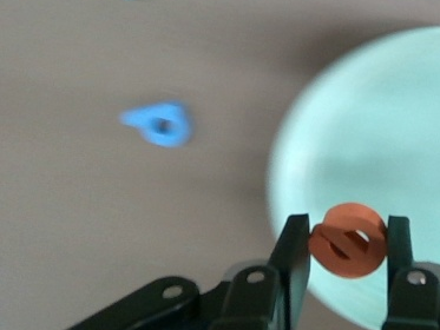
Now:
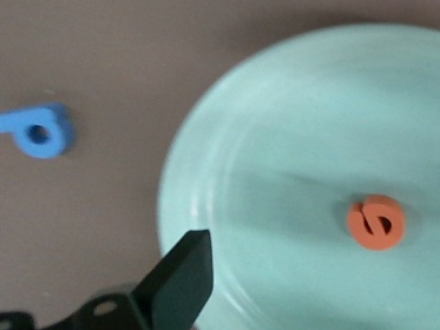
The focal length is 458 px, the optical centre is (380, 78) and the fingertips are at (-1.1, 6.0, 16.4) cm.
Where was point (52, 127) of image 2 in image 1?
[177, 119]
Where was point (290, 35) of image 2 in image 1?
[367, 39]
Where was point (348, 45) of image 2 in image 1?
[414, 45]
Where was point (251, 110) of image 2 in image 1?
[341, 103]
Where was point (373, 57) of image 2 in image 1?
[432, 53]
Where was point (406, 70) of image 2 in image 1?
out of view
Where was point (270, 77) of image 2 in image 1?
[357, 74]
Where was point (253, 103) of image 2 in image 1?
[342, 97]
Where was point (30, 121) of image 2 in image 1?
[157, 116]
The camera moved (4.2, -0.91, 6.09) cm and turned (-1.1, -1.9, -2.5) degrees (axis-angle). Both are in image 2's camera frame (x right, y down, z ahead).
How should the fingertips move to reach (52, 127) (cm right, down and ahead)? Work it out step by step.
In image 1: (177, 119)
Lens distortion: small
With the camera's turn undone = (177, 119) rotated by (1.1, 1.9, 2.5) degrees = (194, 101)
Shift in x = 194 - 52 = 142 px
Pixels from centre = 194 - 380 = -186 px
Depth = (focal length * move right - pixels from centre * move ahead) / shift = (458 * 4.2 - (-186) * 6.09) / 142 = (1923.6 - (-1132.74)) / 142 = 3056.34 / 142 = 21.5 cm
Right of the camera ≈ -15.6 cm
Down from the camera ≈ 2.3 cm
From the fingertips = (right, down, depth) - fingertips = (-15.6, 2.3, 21.5) - (-1.1, 6.0, 16.4) = (-14.5, -3.7, 5.1) cm
Between the fingers? no
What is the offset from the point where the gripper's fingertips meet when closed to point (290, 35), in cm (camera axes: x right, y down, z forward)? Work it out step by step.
In image 1: (367, 39)
Lens distortion: small
With the camera's turn undone = (367, 39) rotated by (1.1, 1.9, 2.5) degrees = (384, 30)
Shift in x = 384 - 290 = 94 px
Pixels from centre = 384 - 380 = 4 px
Depth = (focal length * move right - pixels from centre * move ahead) / shift = (458 * 4.2 - 4 * 6.09) / 94 = (1923.6 - 24.36) / 94 = 1899.24 / 94 = 20.2 cm
Right of the camera = (x - centre x) * depth / focal length = (290 - 380) * 20.2 / 458 = -4.0 cm
Down from the camera = (y - centre y) * depth / focal length = (35 - 78) * 20.2 / 458 = -1.9 cm
From the fingertips = (right, down, depth) - fingertips = (-4.0, -1.9, 20.2) - (-1.1, 6.0, 16.4) = (-2.9, -7.9, 3.8) cm
Between the fingers? no
